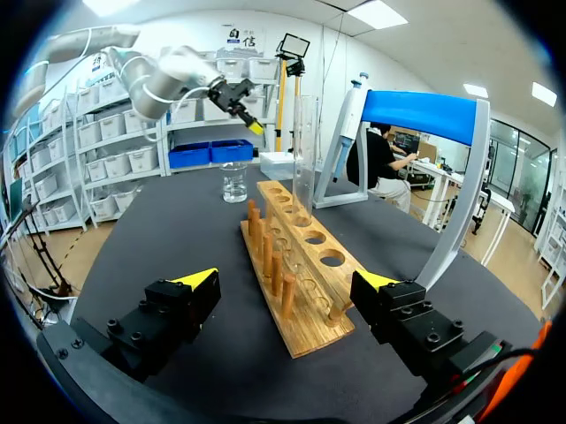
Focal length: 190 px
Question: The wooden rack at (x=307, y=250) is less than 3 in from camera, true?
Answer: No

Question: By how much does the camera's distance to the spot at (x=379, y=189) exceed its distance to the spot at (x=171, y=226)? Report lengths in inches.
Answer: 48.0

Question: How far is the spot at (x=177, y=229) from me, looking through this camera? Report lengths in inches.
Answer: 12.3

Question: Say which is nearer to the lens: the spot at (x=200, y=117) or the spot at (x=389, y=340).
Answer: spot at (x=389, y=340)

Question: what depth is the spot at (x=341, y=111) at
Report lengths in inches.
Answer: 13.7

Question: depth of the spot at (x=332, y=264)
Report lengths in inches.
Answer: 10.1

